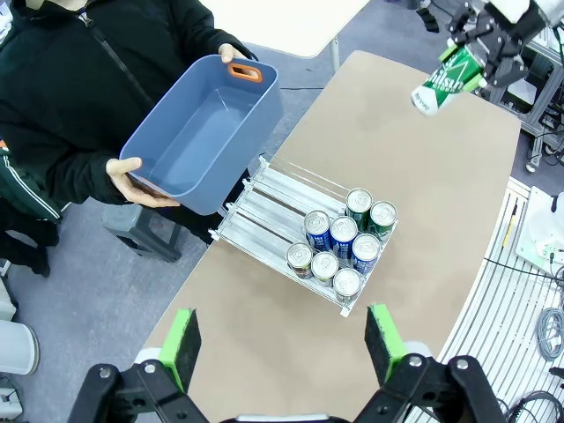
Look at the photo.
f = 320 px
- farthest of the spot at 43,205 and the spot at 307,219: spot at 43,205
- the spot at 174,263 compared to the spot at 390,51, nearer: spot at 174,263
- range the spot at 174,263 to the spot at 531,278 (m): 1.719
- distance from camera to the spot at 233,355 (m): 0.665
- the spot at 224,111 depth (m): 0.628
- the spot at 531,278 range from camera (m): 0.702
